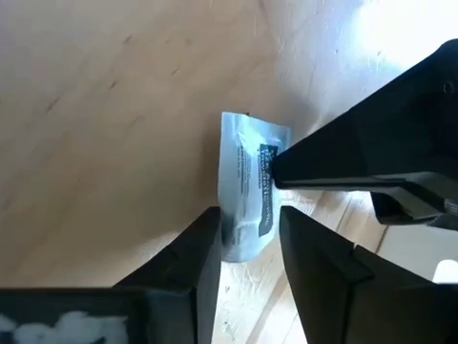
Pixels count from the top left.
Identify whether the end effector should move up or down in the wrist image to point at the packet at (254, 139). Up
How far does the TCP still need to travel forward to reach the level of the packet, in centimetres? Around 1.3 centimetres
